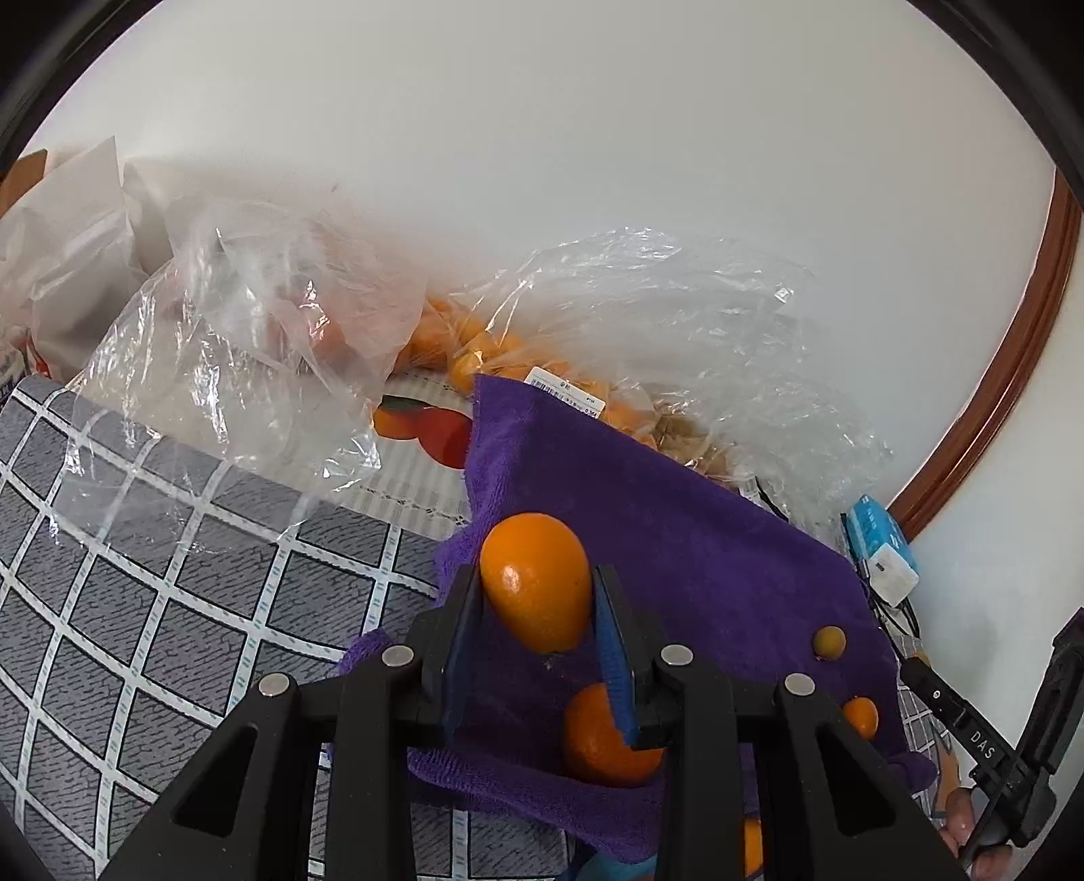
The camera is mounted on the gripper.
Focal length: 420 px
If the arm carries something sideways from the round orange near (856, 707) to the large orange near (536, 573), which direction does it move across the picture, right or left?
=> left
If this photo were mirrored left to right, would the round orange near (856, 707) end up on the right half?
=> no
Sorting by position in the frame with the highest in the image listed first, which of the round orange near (856, 707) or the large orange near (536, 573) comes first?
=> the large orange
To get the purple towel near (739, 585) out of the picture by the longest sideways route, do I slide it right or left?
=> left
